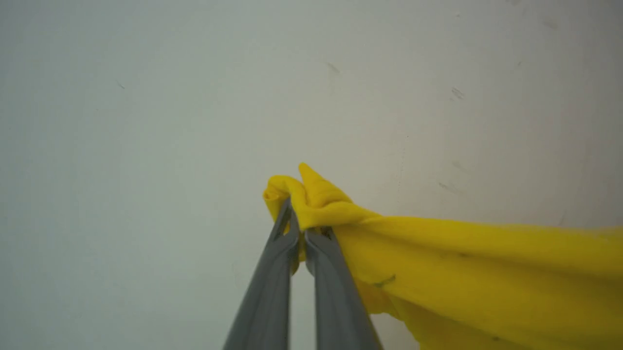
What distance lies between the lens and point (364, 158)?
24.1 centimetres

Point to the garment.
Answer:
(462, 271)

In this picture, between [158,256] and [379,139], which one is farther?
[158,256]

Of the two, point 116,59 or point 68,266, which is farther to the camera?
point 68,266

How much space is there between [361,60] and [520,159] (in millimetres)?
191

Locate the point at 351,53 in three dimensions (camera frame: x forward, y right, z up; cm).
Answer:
(22.1, 4.0, 10.8)

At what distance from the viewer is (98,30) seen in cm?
26.0

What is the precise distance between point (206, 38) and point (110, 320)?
369 mm

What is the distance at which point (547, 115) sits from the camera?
9.06 inches

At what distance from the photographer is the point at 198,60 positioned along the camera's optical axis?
0.749 feet

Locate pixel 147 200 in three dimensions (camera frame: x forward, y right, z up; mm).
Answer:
(257, -172, -32)

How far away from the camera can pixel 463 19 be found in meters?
0.21

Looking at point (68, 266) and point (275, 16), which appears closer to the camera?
point (275, 16)

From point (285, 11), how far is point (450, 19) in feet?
0.50

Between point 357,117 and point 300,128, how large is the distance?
57mm

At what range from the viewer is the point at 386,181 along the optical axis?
0.25 meters

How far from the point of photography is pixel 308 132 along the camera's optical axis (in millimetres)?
236

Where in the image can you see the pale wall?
[194, 96]

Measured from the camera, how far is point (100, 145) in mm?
244
